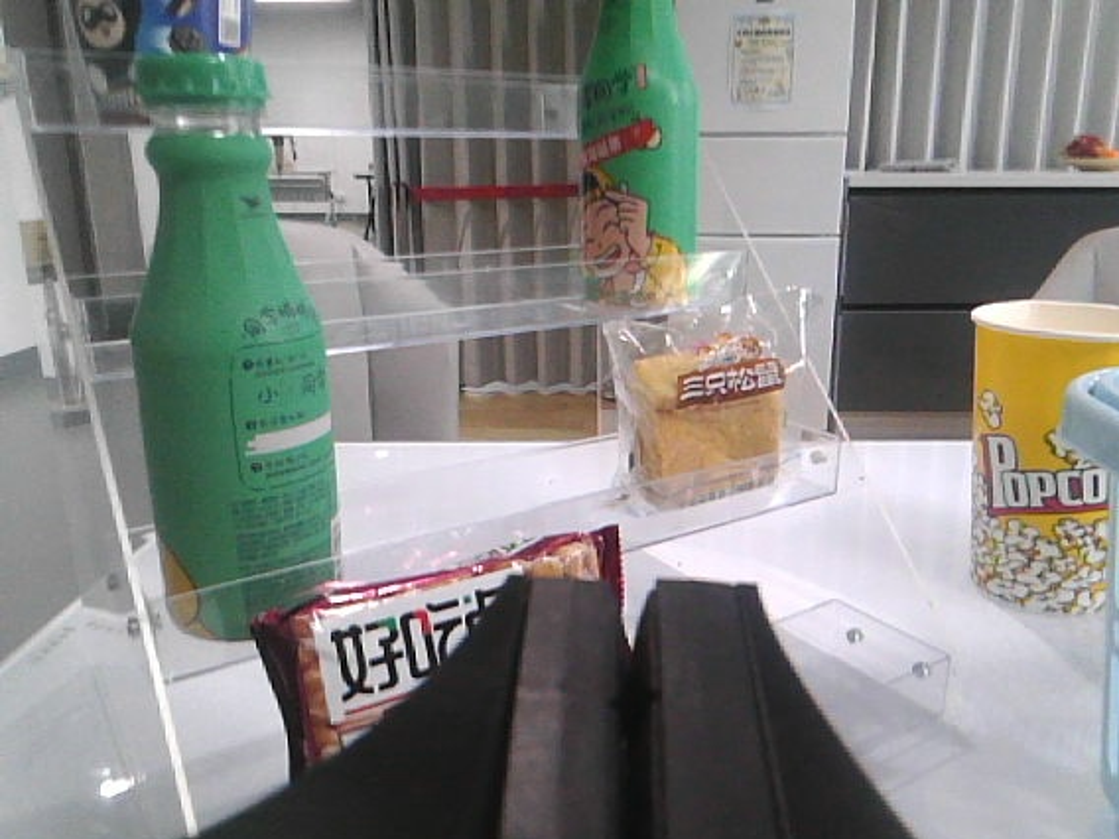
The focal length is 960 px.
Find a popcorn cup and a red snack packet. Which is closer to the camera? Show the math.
Popcorn cup: pixel (1039, 497), depth ≈ 57.7 cm
Red snack packet: pixel (343, 654), depth ≈ 32.7 cm
Depths: 32.7 < 57.7
Closer: red snack packet
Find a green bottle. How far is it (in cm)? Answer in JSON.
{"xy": [229, 355], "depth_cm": 33.2}
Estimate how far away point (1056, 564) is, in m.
0.586
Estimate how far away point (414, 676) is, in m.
0.341
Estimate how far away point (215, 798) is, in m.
0.431
